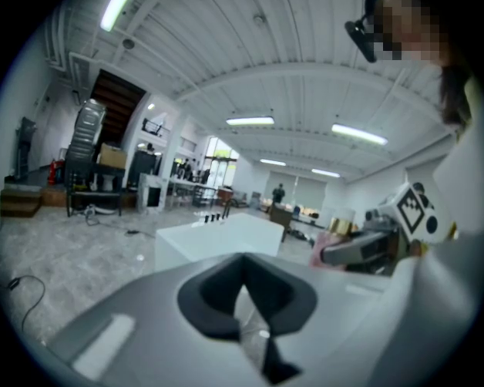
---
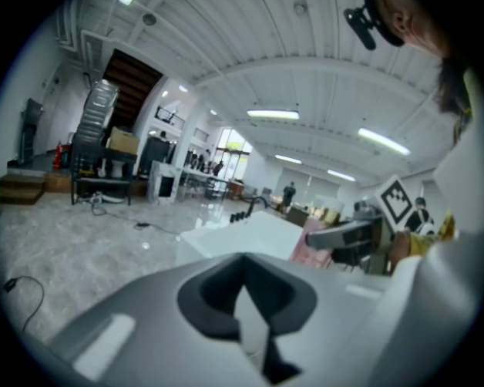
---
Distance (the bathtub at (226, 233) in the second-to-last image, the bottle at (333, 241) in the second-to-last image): 1.35 m
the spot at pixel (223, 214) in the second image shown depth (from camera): 2.87 m
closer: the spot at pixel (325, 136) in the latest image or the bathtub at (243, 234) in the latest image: the bathtub at (243, 234) in the latest image
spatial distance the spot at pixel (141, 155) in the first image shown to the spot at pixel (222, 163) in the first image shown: 3.87 m
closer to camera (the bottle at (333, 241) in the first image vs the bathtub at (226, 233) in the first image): the bottle
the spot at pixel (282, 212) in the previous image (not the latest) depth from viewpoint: 2.55 m
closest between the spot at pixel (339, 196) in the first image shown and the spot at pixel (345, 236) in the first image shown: the spot at pixel (345, 236) in the first image shown
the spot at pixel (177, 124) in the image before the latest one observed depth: 2.48 m
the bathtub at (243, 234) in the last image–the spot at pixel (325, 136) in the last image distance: 3.05 m
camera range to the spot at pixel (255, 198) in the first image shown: 5.33 m
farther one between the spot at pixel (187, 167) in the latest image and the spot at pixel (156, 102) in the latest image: the spot at pixel (187, 167) in the latest image
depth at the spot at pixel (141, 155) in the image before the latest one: 2.15 m
